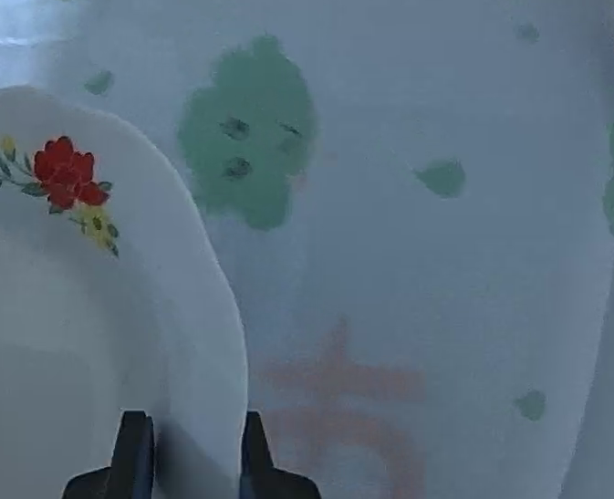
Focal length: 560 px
Query: is the surface at (35, 173) more distant from the lens than the surface at (220, 463)
Result: yep
Query: dist the surface at (524, 204) to the surface at (35, 173) in cm? Answer in a sentence.
Result: The estimated distance from the surface at (35, 173) to the surface at (524, 204) is 13.7 cm.
Query: distance camera the surface at (482, 332)
Give it in cm. Answer in a sentence.
Result: By my estimate, the surface at (482, 332) is 14.5 cm from the camera.
Query: What is the true 3D distance from the surface at (423, 271) to the surface at (482, 332) in cm? Answer in a sentence.
Result: The 3D distance between the surface at (423, 271) and the surface at (482, 332) comes to 2.3 cm.
